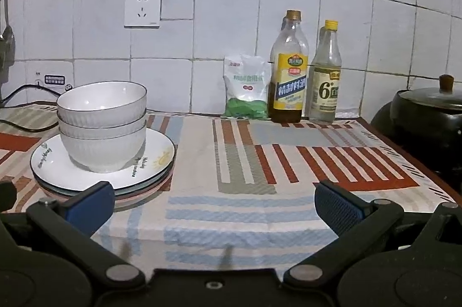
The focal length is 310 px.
1. If the robot kept only the right half of the image, would the wall socket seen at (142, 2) still be visible?
[1] no
[2] yes
1
2. If a marble started at the wall socket and rolled straight toward the right edge of the photo, would it cross the photo's centre line?
[1] yes
[2] no
1
